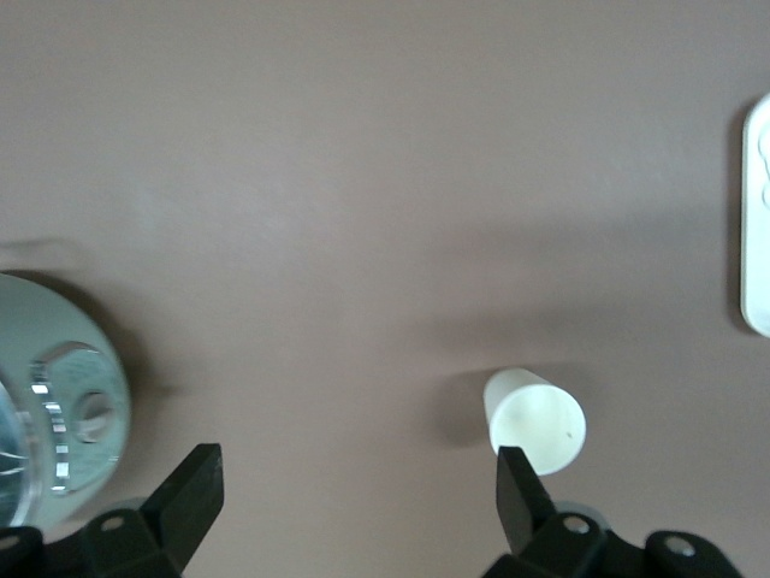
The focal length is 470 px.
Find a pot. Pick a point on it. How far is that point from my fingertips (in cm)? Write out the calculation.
Where the fingertips would meet: at (359, 470), depth: about 16.4 cm
Pot: at (82, 416), depth: about 37.1 cm
Ahead = object depth - fingertip depth = 37.1 - 16.4 = 20.7 cm
Right of the fingertips: about -23.6 cm
Down from the fingertips: about 3.5 cm
Straight-line distance = sqrt(ahead^2 + right^2 + down^2) = sqrt(20.7^2 + (-23.6)^2 + 3.5^2) = 31.6 cm
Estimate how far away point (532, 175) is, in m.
0.430
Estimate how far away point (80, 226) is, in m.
0.443
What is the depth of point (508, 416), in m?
0.382
